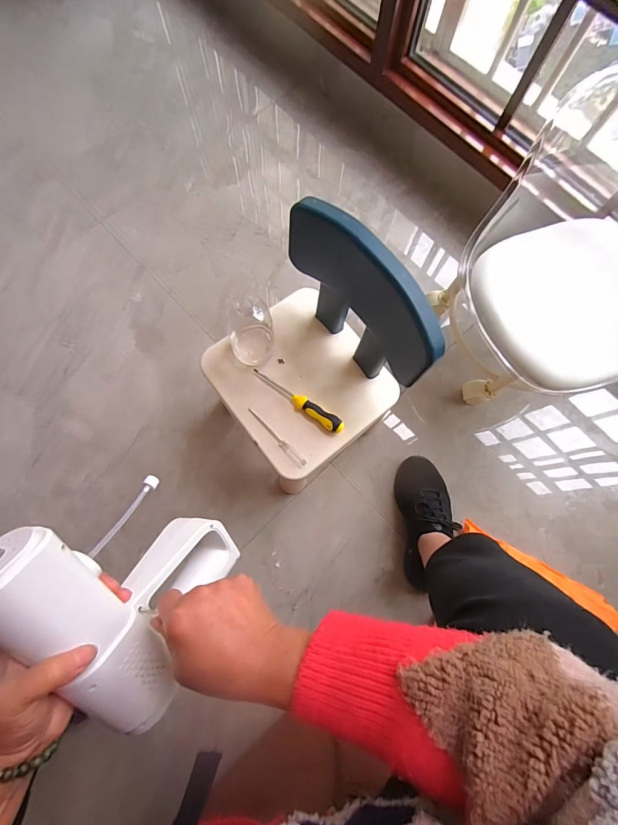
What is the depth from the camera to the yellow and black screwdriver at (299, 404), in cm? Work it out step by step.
Edge pixels: (254, 374), (342, 430)
True size parallel to the image plane ≈ 15.7 cm
Size in the image = √((342 - 254)² + (430 - 374)²) = 104 px
Focal length ≈ 370 px
Depth = focal length × true size / size in the image = 370 × 15.7 / 104 = 55.9 cm
